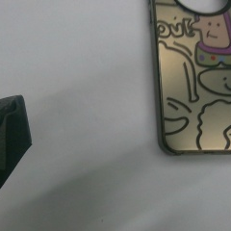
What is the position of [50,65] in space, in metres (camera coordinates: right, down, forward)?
(-0.044, -0.034, 0.144)

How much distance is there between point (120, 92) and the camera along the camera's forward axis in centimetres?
14.3

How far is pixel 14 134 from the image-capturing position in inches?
2.99

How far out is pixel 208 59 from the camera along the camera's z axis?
14.6cm

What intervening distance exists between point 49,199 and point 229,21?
178mm

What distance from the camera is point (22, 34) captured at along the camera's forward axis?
5.85 inches

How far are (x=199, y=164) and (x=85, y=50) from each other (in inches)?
4.35

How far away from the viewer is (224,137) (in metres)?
0.13

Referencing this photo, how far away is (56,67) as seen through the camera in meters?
0.14

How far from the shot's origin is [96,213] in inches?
4.73

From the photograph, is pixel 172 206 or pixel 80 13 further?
pixel 80 13

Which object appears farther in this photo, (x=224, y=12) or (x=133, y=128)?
(x=224, y=12)

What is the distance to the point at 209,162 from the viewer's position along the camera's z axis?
0.444 feet

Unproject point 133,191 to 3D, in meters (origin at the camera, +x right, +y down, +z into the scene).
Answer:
(0.011, 0.046, 0.126)

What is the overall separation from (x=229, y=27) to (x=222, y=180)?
0.372 feet

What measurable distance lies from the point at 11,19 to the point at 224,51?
15.6cm

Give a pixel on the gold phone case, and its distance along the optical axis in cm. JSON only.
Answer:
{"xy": [202, 82], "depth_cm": 14.0}

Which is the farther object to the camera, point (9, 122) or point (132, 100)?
point (132, 100)
